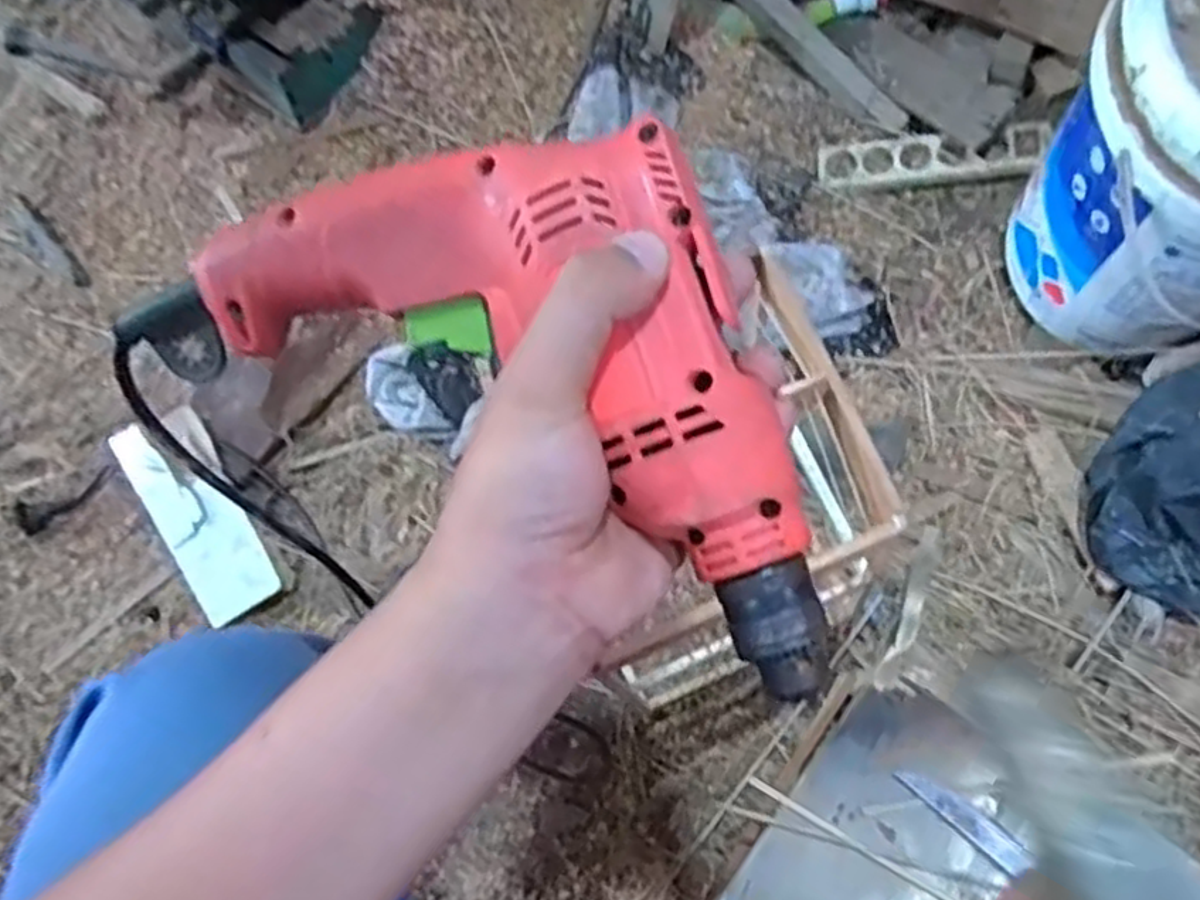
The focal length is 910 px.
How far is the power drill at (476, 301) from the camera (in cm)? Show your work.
Edge pixels: (130, 408), (781, 412)
Real size: about 22.6 cm
Size in the image = sqrt((781 - 130)^2 + (412 - 408)^2) = 651 px
Depth = focal length * real size / size in the image = 910 * 22.6 / 651 = 31.6 cm
